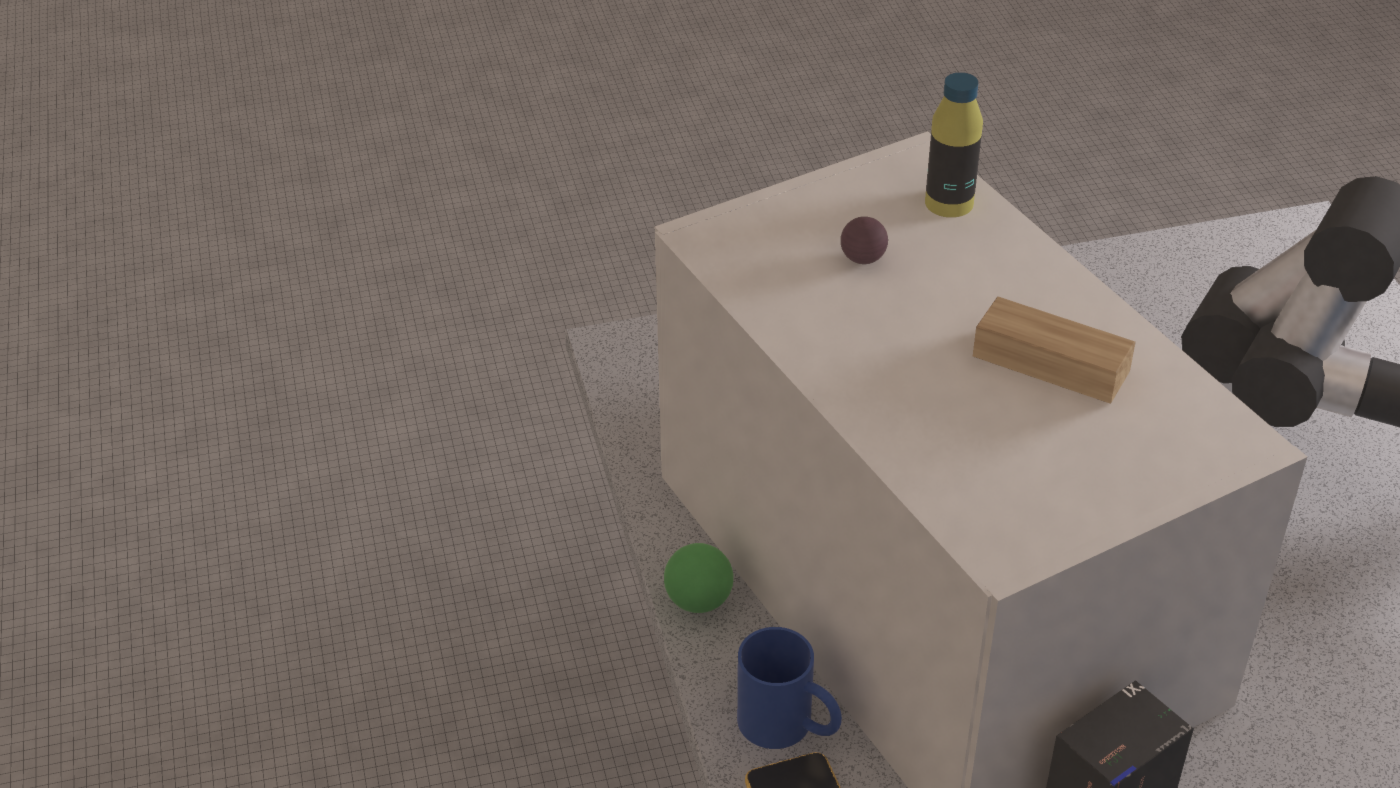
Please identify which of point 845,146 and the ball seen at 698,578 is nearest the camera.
ball seen at 698,578
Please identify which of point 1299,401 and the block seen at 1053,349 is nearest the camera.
block seen at 1053,349
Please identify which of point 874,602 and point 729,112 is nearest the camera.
point 874,602
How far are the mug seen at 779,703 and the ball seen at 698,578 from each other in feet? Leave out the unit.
0.6
